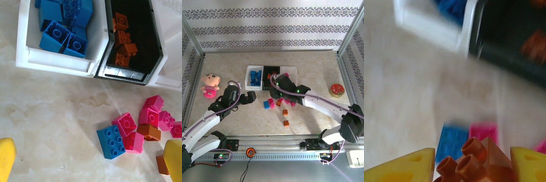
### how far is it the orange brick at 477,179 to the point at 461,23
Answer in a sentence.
The distance separating the orange brick at 477,179 and the point at 461,23 is roughly 0.209 meters.

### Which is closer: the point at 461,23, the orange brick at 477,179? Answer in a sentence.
When the point at 461,23 and the orange brick at 477,179 are compared by distance to the camera, the closer is the orange brick at 477,179.

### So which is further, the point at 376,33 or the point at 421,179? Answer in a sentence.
Given the point at 376,33 and the point at 421,179, the farther one from the lens is the point at 376,33.

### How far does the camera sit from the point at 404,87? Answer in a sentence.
The distance from the camera to the point at 404,87 is 0.302 meters.

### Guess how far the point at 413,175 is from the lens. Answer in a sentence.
The range from the camera to the point at 413,175 is 0.071 meters.

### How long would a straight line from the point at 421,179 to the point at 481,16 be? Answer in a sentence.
The vector from the point at 421,179 to the point at 481,16 has a length of 0.182 meters.

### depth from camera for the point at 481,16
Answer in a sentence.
From the viewpoint of this photo, the point at 481,16 is 0.211 meters away.

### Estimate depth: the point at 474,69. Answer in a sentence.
Judging by eye, the point at 474,69 is 0.276 meters from the camera.

